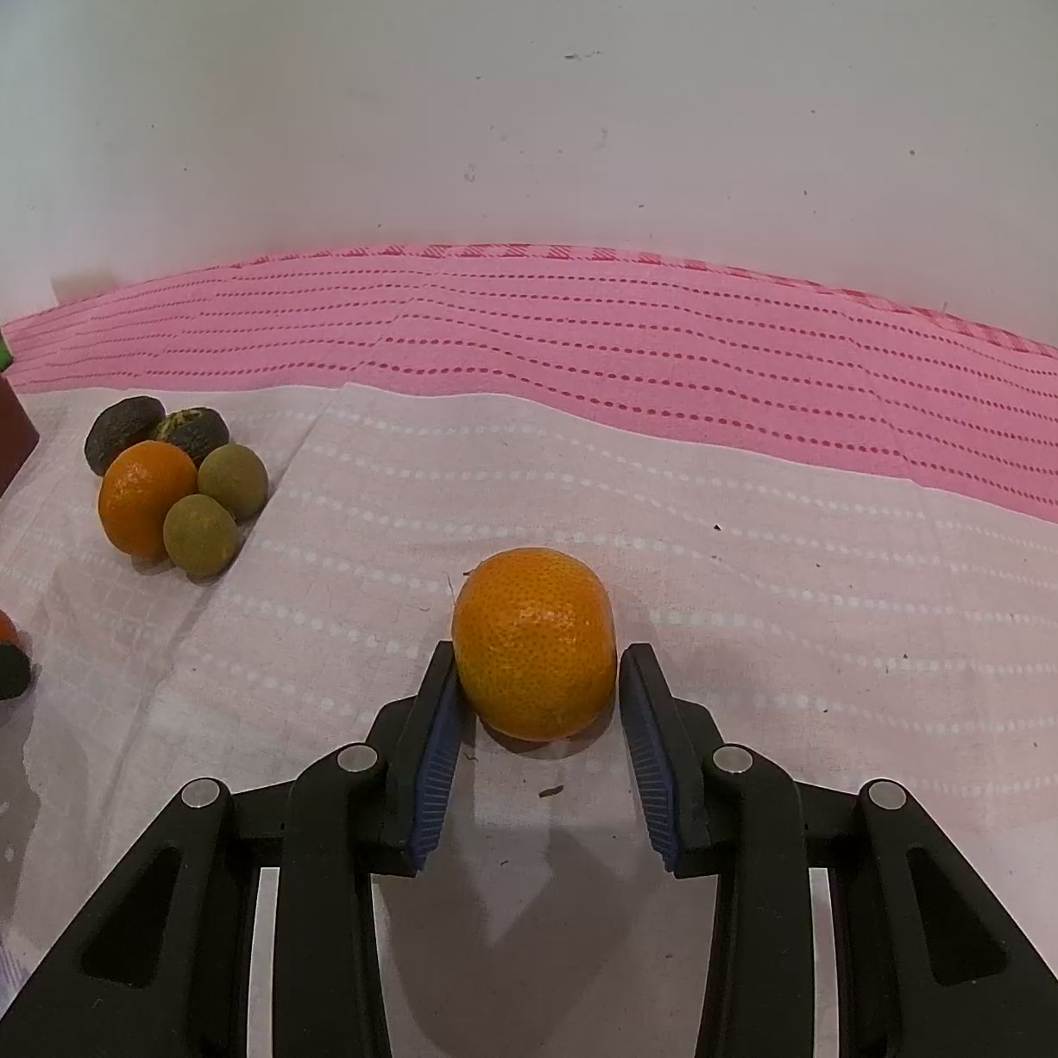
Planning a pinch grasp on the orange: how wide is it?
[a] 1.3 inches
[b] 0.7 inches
a
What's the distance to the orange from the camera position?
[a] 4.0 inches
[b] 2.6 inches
a
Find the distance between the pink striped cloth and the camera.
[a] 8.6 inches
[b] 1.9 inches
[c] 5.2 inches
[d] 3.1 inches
a
